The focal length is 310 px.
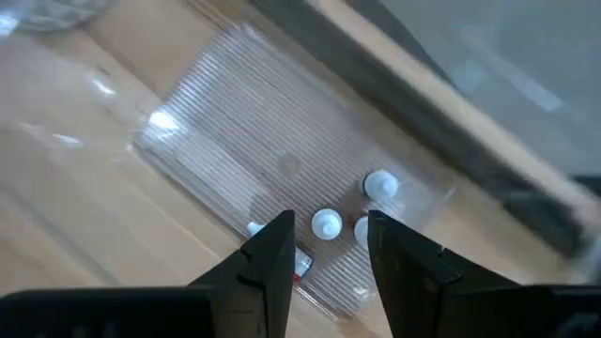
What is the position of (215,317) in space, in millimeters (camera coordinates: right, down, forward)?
(-10, 18, 36)

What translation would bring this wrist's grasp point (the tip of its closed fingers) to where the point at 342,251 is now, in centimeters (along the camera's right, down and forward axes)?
(1.7, 3.8, 10.2)

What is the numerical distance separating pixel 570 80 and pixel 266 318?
265 mm

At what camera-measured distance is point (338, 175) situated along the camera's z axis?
0.703 ft

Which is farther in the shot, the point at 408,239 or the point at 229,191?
the point at 229,191

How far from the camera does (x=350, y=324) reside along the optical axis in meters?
0.208

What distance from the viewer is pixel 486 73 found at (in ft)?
0.707

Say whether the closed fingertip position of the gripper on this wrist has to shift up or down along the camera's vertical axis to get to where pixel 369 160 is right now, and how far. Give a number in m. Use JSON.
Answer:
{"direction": "up", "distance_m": 0.026}

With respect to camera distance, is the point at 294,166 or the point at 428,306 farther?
the point at 294,166

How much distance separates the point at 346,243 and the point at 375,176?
5.1cm

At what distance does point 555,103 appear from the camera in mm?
212

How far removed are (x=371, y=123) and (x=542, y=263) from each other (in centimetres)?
15.0

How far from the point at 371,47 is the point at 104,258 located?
0.239 meters

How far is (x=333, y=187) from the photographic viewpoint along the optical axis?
214mm

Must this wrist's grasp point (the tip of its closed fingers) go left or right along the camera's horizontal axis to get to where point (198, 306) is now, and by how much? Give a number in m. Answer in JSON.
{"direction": "left", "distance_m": 0.023}

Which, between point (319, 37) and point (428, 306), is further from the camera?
point (319, 37)

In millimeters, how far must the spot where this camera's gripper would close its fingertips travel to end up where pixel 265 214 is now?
113

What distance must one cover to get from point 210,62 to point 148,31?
5.3 centimetres

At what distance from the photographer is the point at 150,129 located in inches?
8.72

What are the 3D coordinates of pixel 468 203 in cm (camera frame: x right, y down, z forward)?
(11.5, 2.3, 20.9)

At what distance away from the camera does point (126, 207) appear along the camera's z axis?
0.720 feet

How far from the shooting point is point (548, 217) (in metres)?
0.197

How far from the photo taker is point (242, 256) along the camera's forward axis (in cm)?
7.1

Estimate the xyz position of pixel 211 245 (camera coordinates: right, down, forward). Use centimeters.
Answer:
(-6.4, 5.3, 21.6)

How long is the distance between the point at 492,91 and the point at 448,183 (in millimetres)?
73
